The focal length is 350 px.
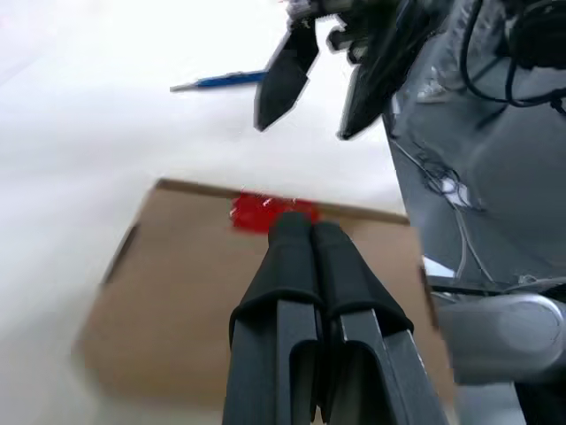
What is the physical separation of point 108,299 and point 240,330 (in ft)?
0.42

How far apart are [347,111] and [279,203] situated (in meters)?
0.06

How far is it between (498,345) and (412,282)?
26.5 cm

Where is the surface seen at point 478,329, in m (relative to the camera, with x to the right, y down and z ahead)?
(0.217, 0.128, 0.379)

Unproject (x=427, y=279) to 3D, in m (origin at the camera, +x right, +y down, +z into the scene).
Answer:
(0.080, 0.036, 0.191)

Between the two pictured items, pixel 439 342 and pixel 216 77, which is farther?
pixel 216 77

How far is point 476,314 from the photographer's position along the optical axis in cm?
38.8

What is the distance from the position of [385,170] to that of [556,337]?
0.23m

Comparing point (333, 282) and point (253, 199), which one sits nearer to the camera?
point (333, 282)

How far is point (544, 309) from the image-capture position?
13.42 inches

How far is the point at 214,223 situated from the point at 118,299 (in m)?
0.06

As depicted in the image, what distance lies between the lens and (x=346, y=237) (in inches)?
3.26

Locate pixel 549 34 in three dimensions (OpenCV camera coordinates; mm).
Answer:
(179, -119, 229)

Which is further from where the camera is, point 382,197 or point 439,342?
point 382,197

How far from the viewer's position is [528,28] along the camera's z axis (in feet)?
0.76

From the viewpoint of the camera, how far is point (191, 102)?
35.8 cm

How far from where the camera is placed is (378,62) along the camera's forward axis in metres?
0.17

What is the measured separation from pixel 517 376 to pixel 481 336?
1.83 inches

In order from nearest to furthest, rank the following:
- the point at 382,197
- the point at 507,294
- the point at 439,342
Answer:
the point at 439,342, the point at 382,197, the point at 507,294

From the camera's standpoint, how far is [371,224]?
199mm

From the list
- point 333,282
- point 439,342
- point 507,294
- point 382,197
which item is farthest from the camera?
point 507,294

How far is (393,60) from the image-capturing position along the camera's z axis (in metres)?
0.17

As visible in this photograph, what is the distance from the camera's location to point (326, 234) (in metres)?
0.08
